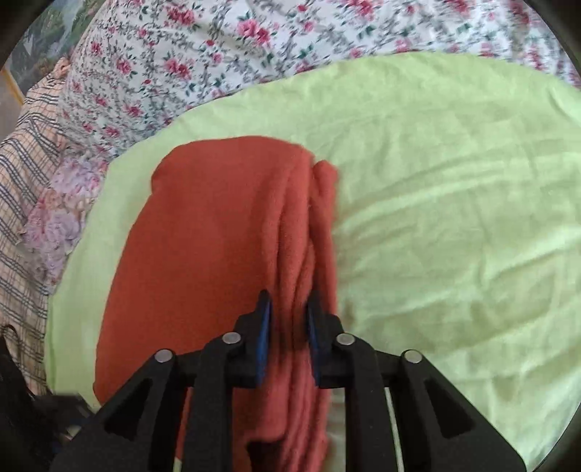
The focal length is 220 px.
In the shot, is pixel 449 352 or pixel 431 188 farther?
pixel 431 188

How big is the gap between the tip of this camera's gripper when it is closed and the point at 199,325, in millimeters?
65

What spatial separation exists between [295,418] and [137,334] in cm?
14.6

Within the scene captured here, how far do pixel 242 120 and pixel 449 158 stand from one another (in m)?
0.25

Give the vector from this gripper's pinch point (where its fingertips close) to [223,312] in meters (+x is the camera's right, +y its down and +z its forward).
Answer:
(-0.042, 0.009, 0.002)

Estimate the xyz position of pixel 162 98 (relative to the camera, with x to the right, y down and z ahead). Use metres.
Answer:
(-0.236, -0.263, 0.307)

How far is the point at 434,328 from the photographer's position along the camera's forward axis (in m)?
0.10

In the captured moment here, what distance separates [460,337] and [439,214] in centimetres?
8.3

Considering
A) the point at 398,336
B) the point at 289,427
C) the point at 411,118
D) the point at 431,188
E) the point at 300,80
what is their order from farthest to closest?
the point at 300,80, the point at 411,118, the point at 431,188, the point at 398,336, the point at 289,427

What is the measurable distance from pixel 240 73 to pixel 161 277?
0.990ft

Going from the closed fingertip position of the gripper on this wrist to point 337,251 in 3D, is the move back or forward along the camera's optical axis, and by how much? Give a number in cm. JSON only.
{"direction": "forward", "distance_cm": 2.7}

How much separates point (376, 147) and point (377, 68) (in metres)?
0.13

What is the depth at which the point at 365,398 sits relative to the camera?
0.157 ft

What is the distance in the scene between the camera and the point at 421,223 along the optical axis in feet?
0.43

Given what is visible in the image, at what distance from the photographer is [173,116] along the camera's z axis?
1.136ft

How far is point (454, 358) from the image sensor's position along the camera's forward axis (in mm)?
86

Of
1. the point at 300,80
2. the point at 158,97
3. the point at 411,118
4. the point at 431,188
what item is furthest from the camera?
the point at 158,97

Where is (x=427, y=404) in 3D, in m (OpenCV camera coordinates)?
(0.040, 0.048, 0.042)

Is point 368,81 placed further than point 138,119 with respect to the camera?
No

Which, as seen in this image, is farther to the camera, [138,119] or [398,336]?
[138,119]

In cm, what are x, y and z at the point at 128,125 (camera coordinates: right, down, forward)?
(-35.8, -25.4, 35.5)

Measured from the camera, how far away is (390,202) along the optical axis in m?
0.15

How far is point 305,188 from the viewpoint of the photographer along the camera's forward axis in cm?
14.1

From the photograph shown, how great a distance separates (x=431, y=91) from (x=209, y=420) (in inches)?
11.52

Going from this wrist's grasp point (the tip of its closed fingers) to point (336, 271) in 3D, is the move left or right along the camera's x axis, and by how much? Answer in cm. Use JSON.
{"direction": "right", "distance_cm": 3.1}

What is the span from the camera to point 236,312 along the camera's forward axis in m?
0.13

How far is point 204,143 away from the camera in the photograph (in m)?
0.21
